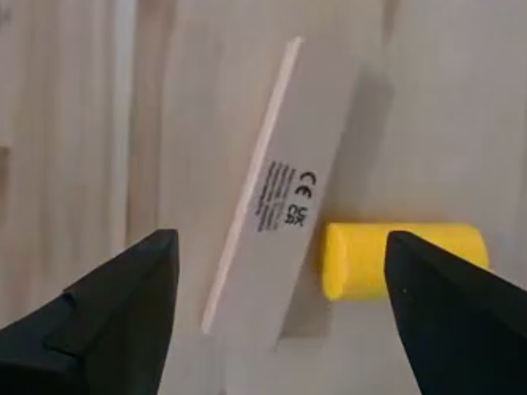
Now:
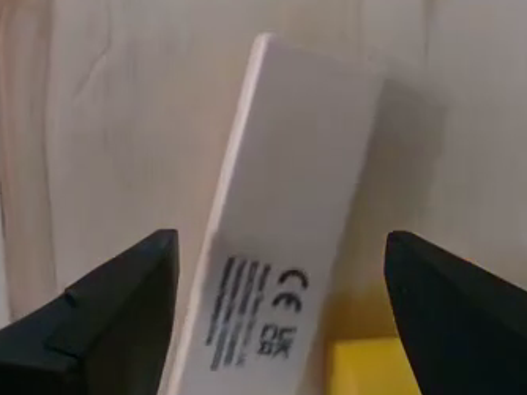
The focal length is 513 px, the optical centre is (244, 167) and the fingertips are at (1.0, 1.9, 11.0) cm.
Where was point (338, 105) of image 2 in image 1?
[336, 80]
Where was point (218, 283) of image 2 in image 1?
[265, 177]
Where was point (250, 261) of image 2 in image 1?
[284, 165]
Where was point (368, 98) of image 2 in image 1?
[352, 79]
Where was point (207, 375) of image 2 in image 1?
[255, 234]
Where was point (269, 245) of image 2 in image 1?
[294, 158]
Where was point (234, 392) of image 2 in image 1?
[270, 248]
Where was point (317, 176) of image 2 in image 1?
[323, 120]
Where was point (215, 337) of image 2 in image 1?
[261, 210]
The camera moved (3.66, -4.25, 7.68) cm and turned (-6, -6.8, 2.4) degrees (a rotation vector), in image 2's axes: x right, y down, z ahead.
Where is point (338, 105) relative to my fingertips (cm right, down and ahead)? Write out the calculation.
Same point in image 1: (336, 80)
Lens distortion: small
Corrected for the turn = (336, 80) rotated by (6, 6.8, -2.4) degrees = (399, 15)
Shift in y = 15 - 105 = -90 px
Pixels from centre = 15 - 167 = -152 px
Depth = (focal length * move down - pixels from centre * move ahead) / shift = (513 * (-4.25) - (-152) * 7.68) / (-90) = (-2180.25 - (-1167.36)) / (-90) = -1012.89 / (-90) = 11.3 cm
Right of the camera = (x - centre x) * depth / focal length = (338 - 244) * 11.3 / 513 = 2.1 cm
Down from the camera = (y - centre y) * depth / focal length = (105 - 167) * 11.3 / 513 = -1.4 cm
From the fingertips = (right, down, depth) - fingertips = (2.1, -1.4, 11.3) - (1.0, 1.9, 11.0) = (1.1, -3.3, 0.3) cm
Would closing now pinch that exact spot? no
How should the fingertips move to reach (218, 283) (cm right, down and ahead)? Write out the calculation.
Same point in image 1: (265, 177)
Lens distortion: small
Corrected for the turn = (265, 177) rotated by (6, 6.8, -2.4) degrees = (326, 121)
Shift in y = 121 - 283 = -162 px
Pixels from centre = 121 - 167 = -46 px
Depth = (focal length * move down - pixels from centre * move ahead) / shift = (513 * (-4.25) - (-46) * 7.68) / (-162) = (-2180.25 - (-353.28)) / (-162) = -1826.97 / (-162) = 11.3 cm
Right of the camera = (x - centre x) * depth / focal length = (218 - 244) * 11.3 / 513 = -0.6 cm
Down from the camera = (y - centre y) * depth / focal length = (283 - 167) * 11.3 / 513 = 2.6 cm
From the fingertips = (right, down, depth) - fingertips = (-0.6, 2.6, 11.3) - (1.0, 1.9, 11.0) = (-1.6, 0.7, 0.3) cm
Would closing now pinch that exact spot? yes
